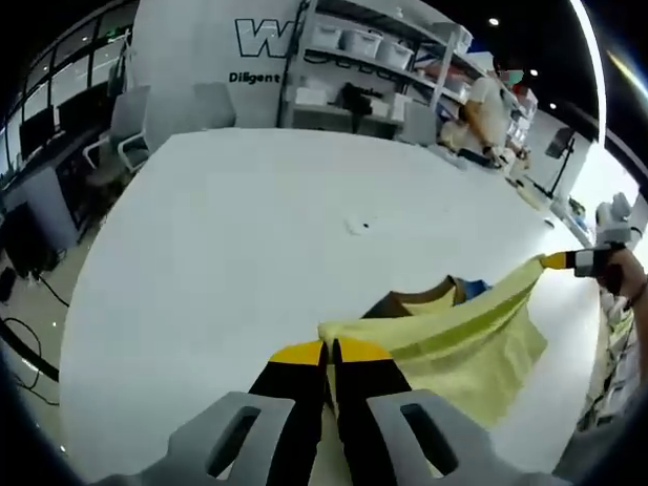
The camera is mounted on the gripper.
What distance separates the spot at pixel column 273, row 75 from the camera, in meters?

1.774

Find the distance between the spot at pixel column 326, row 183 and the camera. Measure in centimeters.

46.2

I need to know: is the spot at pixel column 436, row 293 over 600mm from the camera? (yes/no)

No.

